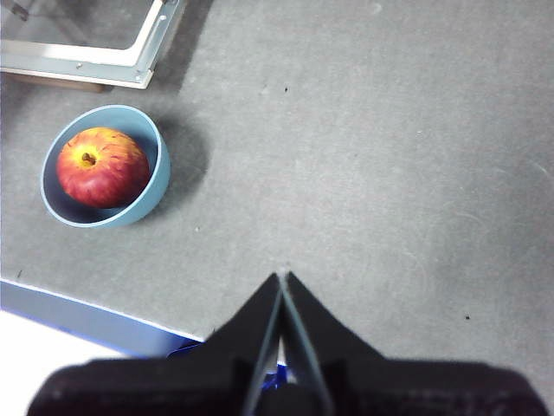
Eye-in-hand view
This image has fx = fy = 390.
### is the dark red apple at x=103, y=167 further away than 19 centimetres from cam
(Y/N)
Y

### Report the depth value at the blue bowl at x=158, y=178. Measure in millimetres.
341 millimetres

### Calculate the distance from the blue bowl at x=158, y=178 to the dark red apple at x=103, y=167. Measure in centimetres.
5.0 centimetres

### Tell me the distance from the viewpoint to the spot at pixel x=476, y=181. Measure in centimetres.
33.6 centimetres

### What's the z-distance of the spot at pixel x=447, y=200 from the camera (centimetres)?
33.6 centimetres

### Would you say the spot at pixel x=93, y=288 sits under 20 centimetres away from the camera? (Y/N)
N

